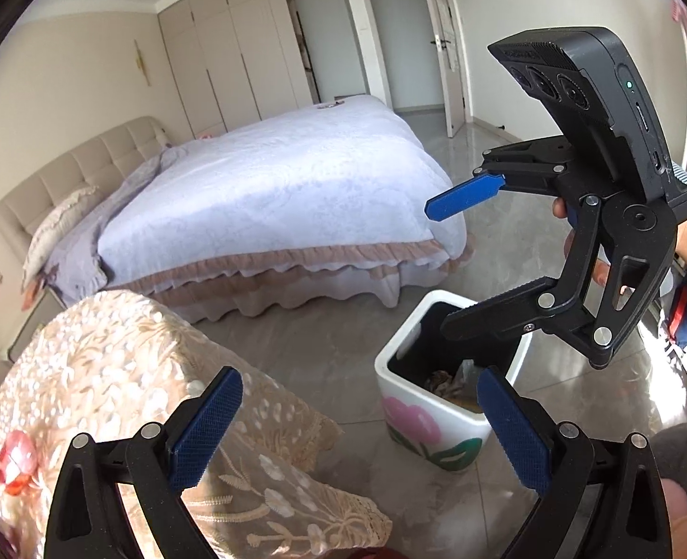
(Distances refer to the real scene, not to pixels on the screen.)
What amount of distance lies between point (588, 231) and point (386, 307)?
833 millimetres

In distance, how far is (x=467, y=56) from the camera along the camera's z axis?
2.119 meters

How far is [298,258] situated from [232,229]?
207 mm

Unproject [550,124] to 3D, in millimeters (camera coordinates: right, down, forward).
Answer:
(1420, -1112, 1433)

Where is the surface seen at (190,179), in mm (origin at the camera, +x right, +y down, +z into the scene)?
(-564, -369, 917)

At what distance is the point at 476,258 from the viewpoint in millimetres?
993

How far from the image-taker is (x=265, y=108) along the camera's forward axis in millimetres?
2764

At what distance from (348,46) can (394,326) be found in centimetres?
381.8

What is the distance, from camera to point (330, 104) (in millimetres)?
1664

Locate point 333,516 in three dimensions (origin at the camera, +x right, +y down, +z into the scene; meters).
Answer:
(-0.011, 0.198, 0.184)

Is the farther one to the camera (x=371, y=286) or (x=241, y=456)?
(x=371, y=286)

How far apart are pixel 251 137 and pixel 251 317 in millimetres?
925

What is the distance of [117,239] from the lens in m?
0.815

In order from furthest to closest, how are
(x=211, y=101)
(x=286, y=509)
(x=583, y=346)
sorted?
(x=211, y=101)
(x=286, y=509)
(x=583, y=346)

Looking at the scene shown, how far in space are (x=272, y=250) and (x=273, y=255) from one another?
0.050 ft

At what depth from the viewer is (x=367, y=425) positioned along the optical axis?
0.639 metres

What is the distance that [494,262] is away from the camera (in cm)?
95.6

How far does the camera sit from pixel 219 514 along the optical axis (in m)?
0.097

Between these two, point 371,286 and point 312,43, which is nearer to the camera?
point 371,286

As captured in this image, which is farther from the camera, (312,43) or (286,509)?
(312,43)

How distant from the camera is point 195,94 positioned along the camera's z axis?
2.565 metres

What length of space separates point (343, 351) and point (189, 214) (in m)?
0.609

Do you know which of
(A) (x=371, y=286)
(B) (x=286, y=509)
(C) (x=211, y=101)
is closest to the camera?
(B) (x=286, y=509)
